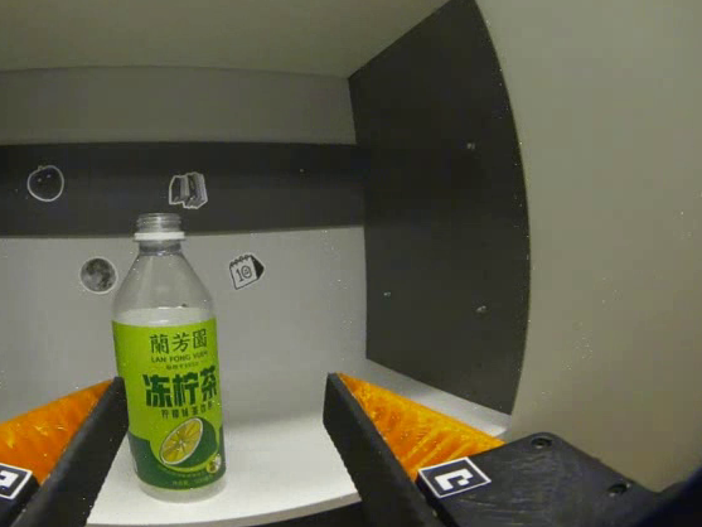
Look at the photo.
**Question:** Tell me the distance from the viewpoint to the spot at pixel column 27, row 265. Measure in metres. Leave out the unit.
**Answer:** 0.314

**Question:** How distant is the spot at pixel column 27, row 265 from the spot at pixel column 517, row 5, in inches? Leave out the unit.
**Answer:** 20.7

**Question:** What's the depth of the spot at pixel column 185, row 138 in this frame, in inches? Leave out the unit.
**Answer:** 15.4

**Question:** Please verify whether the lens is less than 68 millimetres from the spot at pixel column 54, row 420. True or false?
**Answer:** false

